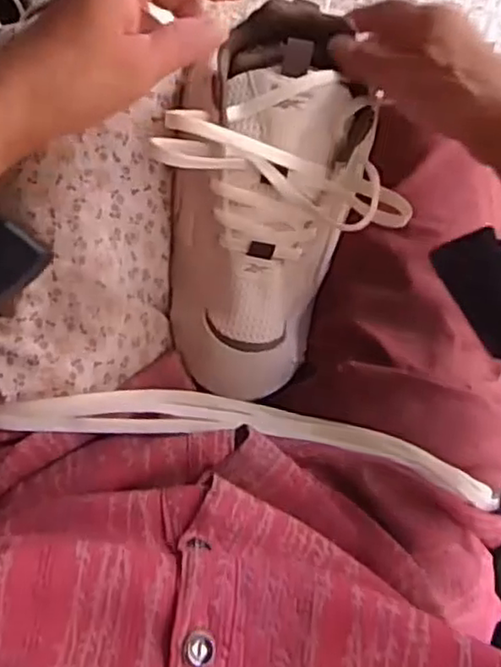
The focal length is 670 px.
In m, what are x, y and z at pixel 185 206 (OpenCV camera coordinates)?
(-0.042, -0.081, 0.431)

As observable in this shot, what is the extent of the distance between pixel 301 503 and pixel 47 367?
164mm

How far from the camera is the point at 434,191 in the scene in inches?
17.35

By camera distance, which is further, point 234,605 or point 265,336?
point 265,336

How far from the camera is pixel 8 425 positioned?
38.5cm

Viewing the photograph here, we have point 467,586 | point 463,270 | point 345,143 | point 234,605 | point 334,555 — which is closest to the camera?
point 234,605

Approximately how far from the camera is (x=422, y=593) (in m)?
0.413

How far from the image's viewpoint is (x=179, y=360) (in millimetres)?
438

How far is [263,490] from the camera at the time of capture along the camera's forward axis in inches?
14.46

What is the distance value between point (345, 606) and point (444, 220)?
26.4cm

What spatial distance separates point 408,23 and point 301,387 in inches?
8.88

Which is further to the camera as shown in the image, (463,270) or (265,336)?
(265,336)

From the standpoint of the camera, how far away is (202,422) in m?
0.403

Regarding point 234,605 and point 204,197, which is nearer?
point 234,605

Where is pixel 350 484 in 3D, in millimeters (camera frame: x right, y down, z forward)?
(57, 87, 395)

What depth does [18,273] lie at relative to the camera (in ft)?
1.047

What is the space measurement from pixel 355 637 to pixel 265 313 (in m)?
0.209

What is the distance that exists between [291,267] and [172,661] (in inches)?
9.77

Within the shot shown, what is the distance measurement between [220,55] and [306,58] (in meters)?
0.055

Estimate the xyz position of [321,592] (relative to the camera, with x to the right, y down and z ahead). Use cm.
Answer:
(2.8, 10.3, 26.9)

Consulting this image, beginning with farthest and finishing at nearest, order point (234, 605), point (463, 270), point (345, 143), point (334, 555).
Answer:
point (345, 143) → point (463, 270) → point (334, 555) → point (234, 605)

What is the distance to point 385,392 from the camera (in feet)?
1.397

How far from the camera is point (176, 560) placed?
0.268 metres
